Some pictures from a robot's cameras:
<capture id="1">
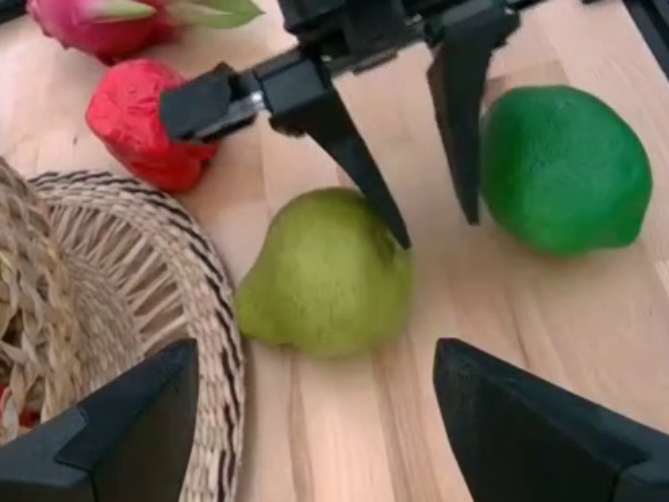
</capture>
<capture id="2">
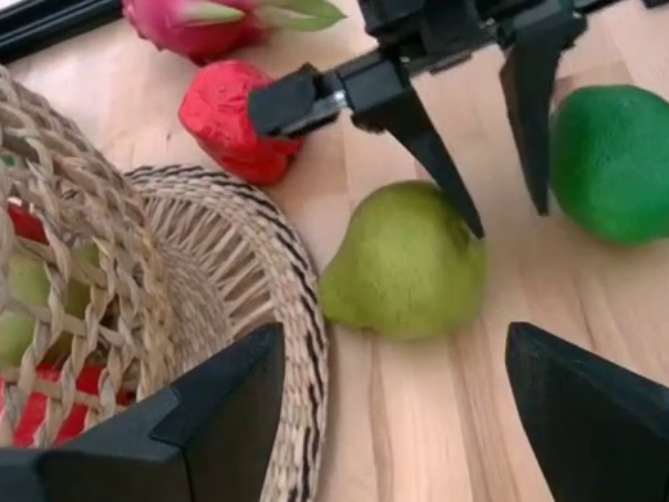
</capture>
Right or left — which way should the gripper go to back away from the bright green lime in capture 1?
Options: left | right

left

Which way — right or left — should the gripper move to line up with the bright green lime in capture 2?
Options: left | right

right

